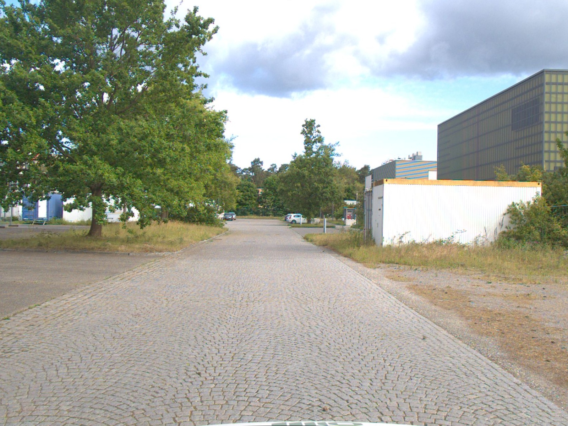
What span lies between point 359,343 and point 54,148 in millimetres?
17563

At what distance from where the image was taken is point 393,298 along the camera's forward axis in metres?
10.8

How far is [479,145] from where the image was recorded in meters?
47.3

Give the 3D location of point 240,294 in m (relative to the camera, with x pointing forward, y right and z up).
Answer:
(11.10, -0.85, -1.50)

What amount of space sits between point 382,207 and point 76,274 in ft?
39.5

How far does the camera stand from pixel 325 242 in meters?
28.7

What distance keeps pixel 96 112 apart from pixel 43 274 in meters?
10.3

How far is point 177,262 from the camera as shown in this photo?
19266 millimetres

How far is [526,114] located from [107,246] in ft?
97.4

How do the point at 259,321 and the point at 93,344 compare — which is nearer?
the point at 93,344

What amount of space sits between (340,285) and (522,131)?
31435mm

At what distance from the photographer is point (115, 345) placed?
6.74 metres

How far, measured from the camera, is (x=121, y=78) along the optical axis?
2081cm

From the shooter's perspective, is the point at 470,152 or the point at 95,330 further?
the point at 470,152

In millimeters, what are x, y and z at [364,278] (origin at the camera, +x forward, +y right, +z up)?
(14080, 1981, -1527)

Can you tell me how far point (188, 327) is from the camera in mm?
7788

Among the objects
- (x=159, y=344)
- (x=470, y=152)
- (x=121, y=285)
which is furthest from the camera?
(x=470, y=152)

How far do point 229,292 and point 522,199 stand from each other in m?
14.8

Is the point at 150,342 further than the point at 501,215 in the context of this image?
No

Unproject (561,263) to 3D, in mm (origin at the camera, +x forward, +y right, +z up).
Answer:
(16860, 8185, -1420)

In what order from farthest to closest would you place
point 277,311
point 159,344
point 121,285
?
point 121,285 > point 277,311 > point 159,344

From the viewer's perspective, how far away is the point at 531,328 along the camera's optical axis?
26.4ft

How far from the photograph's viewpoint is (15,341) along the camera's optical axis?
23.0ft
